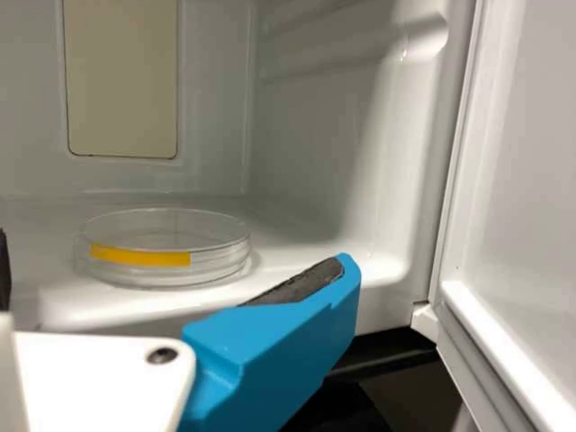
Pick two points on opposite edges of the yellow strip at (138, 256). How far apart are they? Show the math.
Actual span ≈ 4.9 cm
Edge pixels: (90, 252), (190, 261)
Span in the image = √((190 - 90)² + (261 - 252)²) = 100 px
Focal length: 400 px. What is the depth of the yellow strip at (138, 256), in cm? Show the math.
Depth = focal length × actual span / span in the image = 400 × 4.9 / 100 = 19.6 cm
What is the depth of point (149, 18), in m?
0.383
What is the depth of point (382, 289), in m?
0.229
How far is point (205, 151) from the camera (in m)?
0.434
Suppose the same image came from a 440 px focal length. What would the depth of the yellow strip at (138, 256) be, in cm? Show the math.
Depth = focal length × actual span / span in the image = 440 × 4.9 / 100 = 21.6 cm
